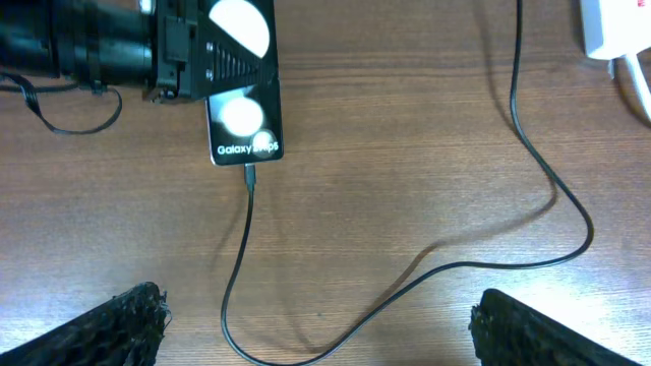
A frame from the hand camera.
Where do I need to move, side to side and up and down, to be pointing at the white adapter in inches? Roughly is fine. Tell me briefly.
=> That's 11 in to the right and 3 in up.
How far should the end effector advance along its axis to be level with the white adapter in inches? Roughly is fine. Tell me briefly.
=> 11 in ahead.
